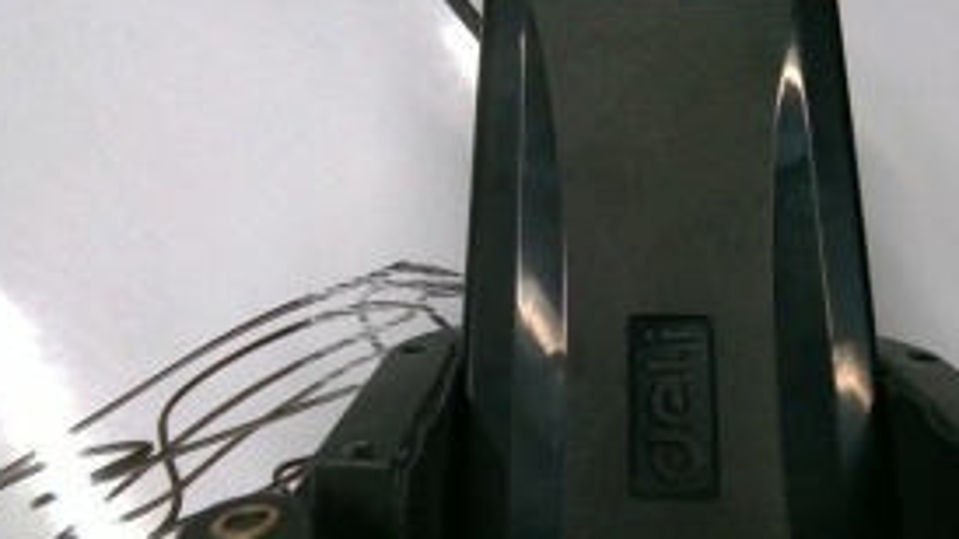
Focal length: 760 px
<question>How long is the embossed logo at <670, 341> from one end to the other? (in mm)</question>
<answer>About 18mm.</answer>
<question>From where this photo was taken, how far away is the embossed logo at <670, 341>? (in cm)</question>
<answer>About 7.9cm.</answer>
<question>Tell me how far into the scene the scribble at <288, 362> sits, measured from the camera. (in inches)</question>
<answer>About 4.6in.</answer>
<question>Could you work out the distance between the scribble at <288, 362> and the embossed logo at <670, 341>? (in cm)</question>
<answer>About 6.5cm.</answer>
